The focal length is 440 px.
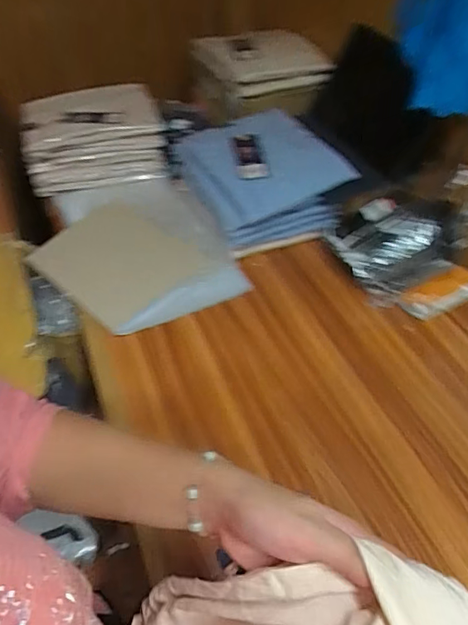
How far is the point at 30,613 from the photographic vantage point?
0.208m

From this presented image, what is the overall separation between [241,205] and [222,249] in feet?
0.264

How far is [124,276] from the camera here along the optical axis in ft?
2.480

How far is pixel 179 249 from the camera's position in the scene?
76.9 centimetres

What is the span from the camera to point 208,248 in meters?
0.758

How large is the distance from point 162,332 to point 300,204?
30.8 centimetres

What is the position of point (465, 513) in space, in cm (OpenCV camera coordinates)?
(27.5, 23.9, 52.5)

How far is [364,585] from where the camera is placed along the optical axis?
0.229 metres

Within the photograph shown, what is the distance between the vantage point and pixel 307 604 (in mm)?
248

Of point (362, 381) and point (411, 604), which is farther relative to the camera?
point (362, 381)

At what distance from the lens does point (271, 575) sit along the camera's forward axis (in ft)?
0.839

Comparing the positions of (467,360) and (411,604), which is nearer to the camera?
(411,604)

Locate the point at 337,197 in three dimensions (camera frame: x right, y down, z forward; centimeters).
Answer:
(17.5, -19.4, 74.9)

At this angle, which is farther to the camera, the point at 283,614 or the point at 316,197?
the point at 316,197

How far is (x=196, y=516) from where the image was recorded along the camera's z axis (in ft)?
0.961

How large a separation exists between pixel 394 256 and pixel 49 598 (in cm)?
61.3

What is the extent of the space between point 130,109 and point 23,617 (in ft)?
2.910

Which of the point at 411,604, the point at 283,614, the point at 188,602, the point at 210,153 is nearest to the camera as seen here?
the point at 411,604

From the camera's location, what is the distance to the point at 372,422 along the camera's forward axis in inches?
23.50

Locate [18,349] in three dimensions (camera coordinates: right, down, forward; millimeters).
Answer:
(-351, 59, 719)

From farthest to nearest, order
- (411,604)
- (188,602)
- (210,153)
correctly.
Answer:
(210,153)
(188,602)
(411,604)

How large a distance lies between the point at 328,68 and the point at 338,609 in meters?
0.937

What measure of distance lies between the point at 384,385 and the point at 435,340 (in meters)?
0.119
